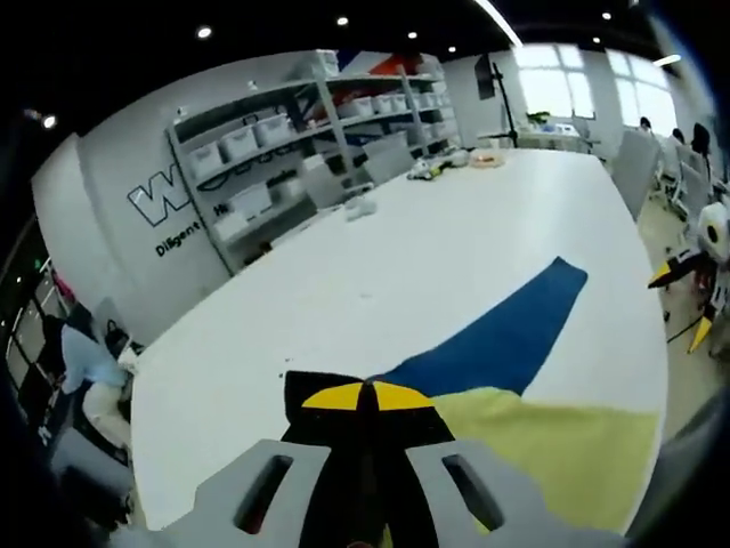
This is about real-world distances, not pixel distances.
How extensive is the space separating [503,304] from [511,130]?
1923mm

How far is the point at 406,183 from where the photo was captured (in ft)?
3.81

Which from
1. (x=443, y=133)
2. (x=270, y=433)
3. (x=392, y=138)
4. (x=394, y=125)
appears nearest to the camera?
(x=270, y=433)

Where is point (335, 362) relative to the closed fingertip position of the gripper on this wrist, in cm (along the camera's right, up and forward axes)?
(-5.2, -9.3, 24.6)

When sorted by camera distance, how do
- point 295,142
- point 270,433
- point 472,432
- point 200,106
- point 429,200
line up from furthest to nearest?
point 295,142, point 200,106, point 429,200, point 270,433, point 472,432

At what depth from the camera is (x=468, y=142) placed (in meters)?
4.15

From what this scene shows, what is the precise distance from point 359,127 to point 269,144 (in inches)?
70.12

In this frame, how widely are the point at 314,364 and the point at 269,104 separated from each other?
2.76 metres

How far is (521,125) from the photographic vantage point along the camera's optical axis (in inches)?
94.85

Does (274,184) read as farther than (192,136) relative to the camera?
Yes

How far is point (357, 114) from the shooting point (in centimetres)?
239.2

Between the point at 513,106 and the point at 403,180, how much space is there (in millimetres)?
4682

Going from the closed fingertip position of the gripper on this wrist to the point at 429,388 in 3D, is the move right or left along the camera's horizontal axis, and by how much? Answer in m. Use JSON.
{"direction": "right", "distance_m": 0.078}

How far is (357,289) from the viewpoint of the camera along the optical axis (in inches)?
20.56

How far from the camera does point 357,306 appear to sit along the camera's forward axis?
47.3 centimetres

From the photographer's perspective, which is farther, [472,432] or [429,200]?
[429,200]

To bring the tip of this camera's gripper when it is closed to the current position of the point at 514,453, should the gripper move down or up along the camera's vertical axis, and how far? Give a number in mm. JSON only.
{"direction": "down", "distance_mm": 143}

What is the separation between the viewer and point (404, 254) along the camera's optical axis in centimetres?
58.5

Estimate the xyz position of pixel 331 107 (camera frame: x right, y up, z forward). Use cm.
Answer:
(-38.8, 165.8, 200.3)

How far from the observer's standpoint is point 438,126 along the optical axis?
3.59 meters

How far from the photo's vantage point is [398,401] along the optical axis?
87 mm

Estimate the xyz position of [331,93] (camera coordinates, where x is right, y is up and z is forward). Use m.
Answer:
(-0.503, 2.342, 2.491)

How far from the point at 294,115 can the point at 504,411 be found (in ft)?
10.34

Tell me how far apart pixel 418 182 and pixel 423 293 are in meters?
0.85

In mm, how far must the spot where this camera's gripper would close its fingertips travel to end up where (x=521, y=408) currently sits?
221

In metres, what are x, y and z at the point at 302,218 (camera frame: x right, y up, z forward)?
(-0.767, 0.625, 2.653)

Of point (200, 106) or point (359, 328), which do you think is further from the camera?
point (200, 106)
